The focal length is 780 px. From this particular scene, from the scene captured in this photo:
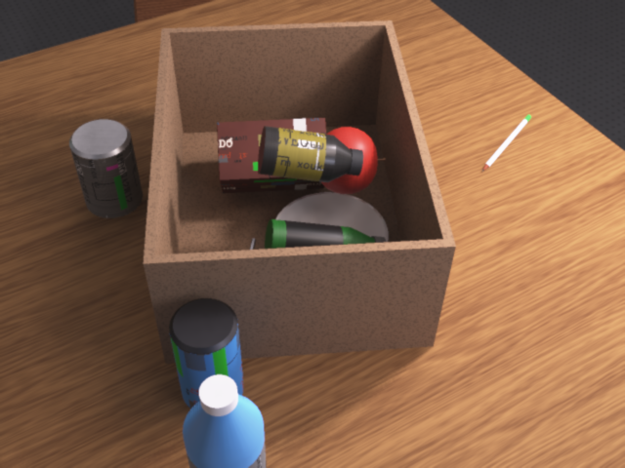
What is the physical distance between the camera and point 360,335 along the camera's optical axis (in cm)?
85.4

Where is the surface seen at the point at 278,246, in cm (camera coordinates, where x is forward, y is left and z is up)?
(86.3, 3.7, -1.4)

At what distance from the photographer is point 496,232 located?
1.002 meters

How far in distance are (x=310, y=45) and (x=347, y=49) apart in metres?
0.050

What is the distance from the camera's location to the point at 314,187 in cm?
104.1

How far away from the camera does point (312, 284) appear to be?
780 mm

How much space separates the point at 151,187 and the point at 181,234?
0.189m

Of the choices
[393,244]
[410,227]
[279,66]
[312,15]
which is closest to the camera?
[393,244]

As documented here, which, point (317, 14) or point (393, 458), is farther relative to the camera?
point (317, 14)

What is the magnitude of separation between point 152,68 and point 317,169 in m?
0.494

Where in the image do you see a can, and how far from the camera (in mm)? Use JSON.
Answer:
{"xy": [106, 168], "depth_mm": 941}

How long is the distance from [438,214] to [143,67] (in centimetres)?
64.4

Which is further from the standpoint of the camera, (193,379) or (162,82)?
(162,82)

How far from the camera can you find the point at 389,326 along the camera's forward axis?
2.771ft

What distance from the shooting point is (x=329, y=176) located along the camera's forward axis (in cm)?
86.5

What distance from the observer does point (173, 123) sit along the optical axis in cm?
98.7

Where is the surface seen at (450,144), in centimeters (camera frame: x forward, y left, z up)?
(111.8, -19.8, 12.8)

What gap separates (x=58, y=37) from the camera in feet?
8.393
